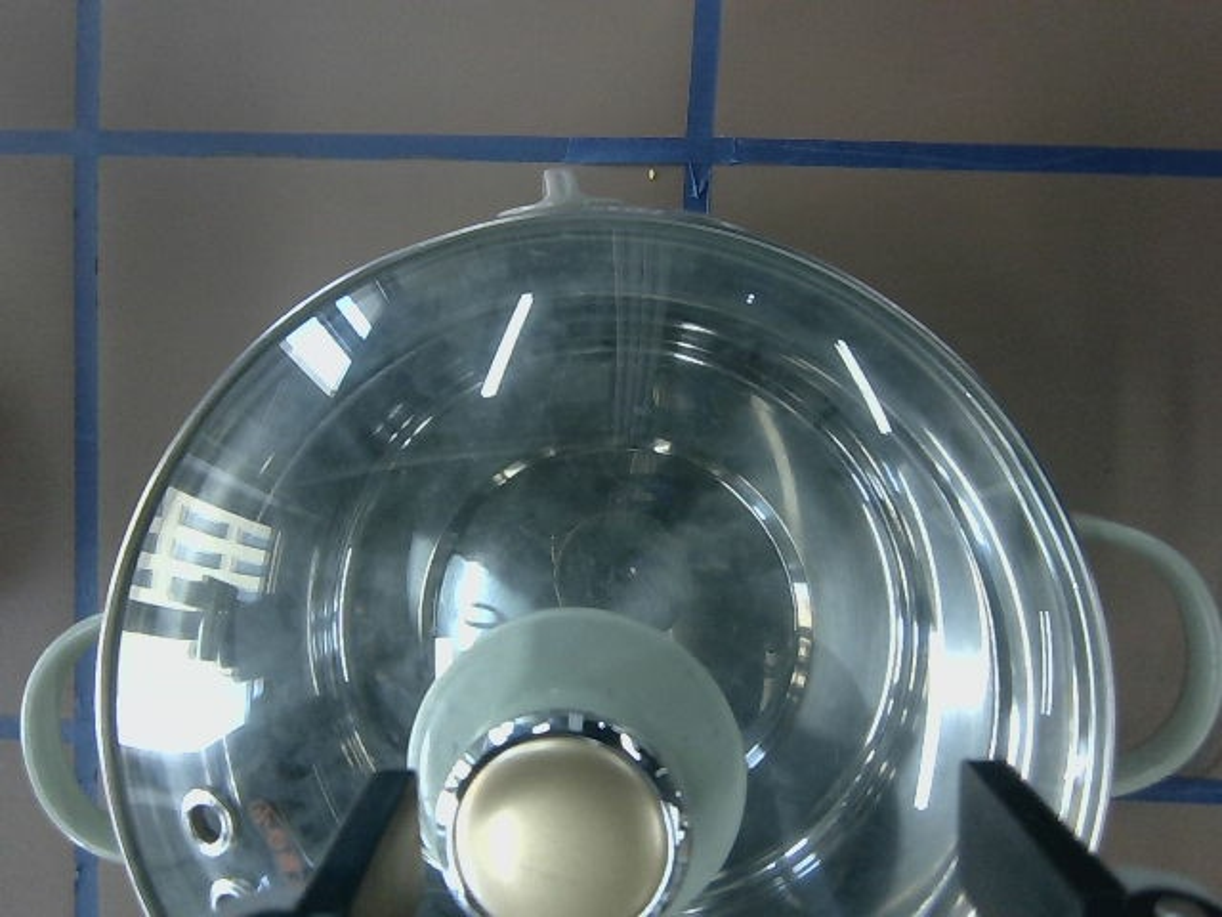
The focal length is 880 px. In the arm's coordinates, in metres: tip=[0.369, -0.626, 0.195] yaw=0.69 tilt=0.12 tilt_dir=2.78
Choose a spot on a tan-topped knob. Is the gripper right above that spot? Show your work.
Tan-topped knob: pixel (558, 828)
Spot straight below the gripper: (682, 784)
Gap right in the image ≈ -0.022 m
Gap up in the image ≈ -0.004 m
Image right, in the arm's axes = (cos(yaw), sin(yaw)) = (cos(0.69), sin(0.69)) = (0.771, 0.637)
Image up, in the arm's axes = (-sin(yaw), cos(yaw)) = (-0.637, 0.771)
Move = gap right × image right + gap up × image up = -0.022 × (0.771, 0.637) + (-0.004) × (-0.637, 0.771) = (-0.014, -0.017) m
New position = tip + move = (0.369, -0.626) + (-0.014, -0.017) = (0.355, -0.643) m
Distance to move = √((-0.014)² + (-0.017)²) = 0.022 m
Lined up (within 0.02 m)? 0.022 ≥ 0.02, so no
